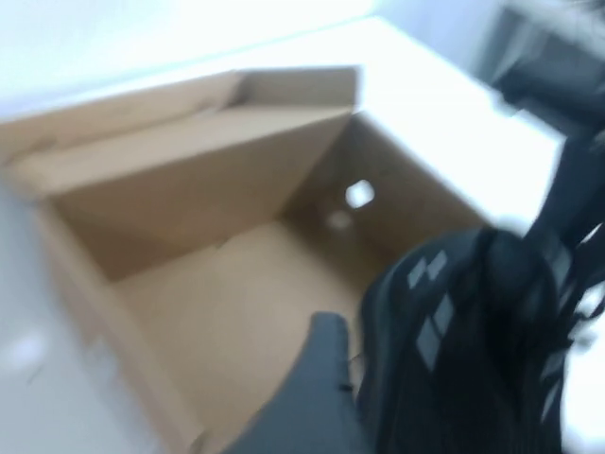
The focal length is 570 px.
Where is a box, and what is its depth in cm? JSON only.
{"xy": [223, 207], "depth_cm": 53.2}
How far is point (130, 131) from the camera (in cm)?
60.7
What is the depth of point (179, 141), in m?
0.502
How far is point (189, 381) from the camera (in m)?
0.459
